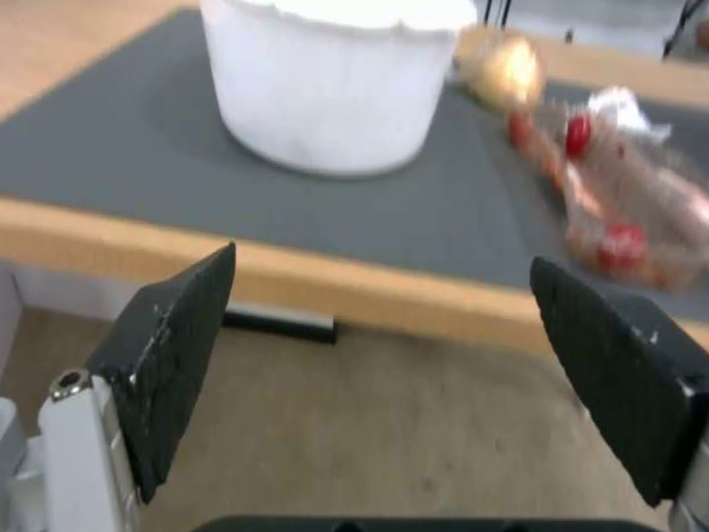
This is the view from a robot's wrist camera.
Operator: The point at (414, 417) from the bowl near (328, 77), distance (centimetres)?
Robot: 93.5
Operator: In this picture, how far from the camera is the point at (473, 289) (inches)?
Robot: 9.6
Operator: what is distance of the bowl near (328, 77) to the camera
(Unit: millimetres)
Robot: 250
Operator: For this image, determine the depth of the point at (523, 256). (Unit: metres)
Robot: 0.269
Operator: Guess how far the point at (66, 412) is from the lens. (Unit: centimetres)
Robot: 6.9
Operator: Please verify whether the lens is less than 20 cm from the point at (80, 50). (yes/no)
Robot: no
